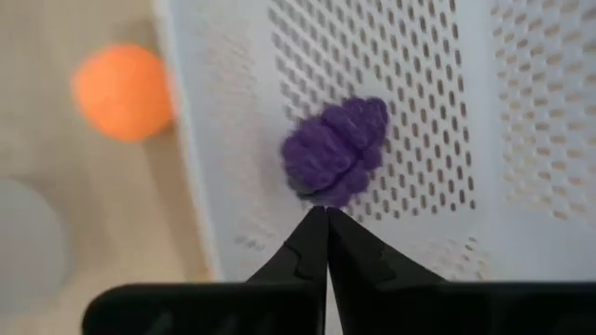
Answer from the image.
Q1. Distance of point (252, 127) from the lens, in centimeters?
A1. 18.4 centimeters

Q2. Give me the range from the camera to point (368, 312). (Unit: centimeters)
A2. 6.2 centimeters

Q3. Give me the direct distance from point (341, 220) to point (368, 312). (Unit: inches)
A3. 1.4 inches

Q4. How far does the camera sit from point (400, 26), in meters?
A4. 0.166 meters

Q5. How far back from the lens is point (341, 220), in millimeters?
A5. 94 millimeters

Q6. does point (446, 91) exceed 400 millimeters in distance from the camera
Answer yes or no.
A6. no

